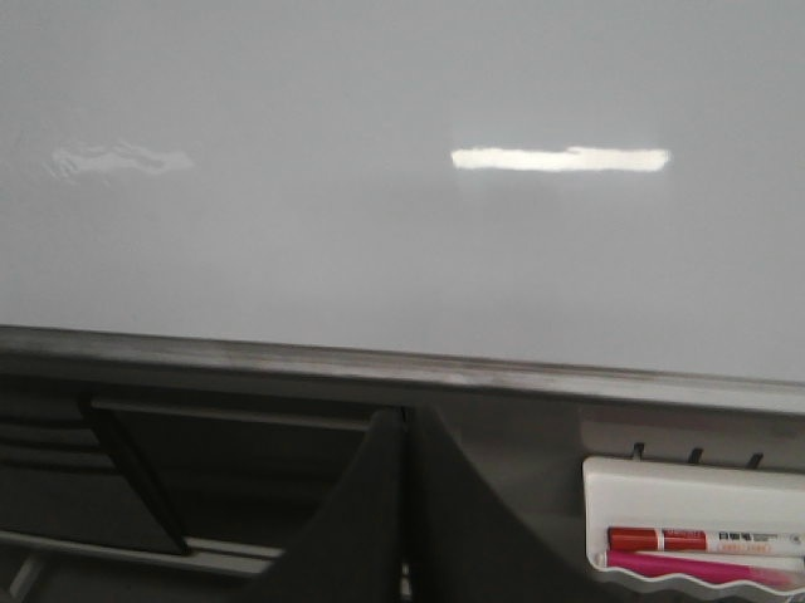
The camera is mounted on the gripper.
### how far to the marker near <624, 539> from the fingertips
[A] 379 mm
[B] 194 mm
A

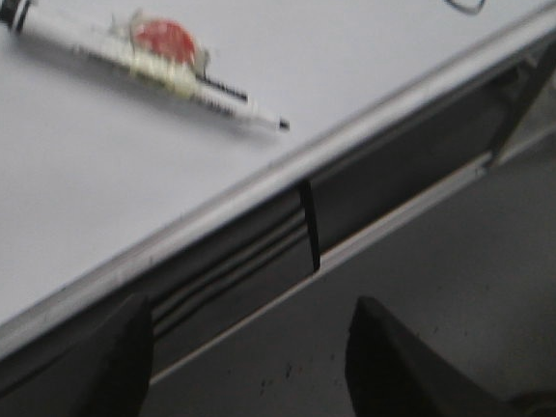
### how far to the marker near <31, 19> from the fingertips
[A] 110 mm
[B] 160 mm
B

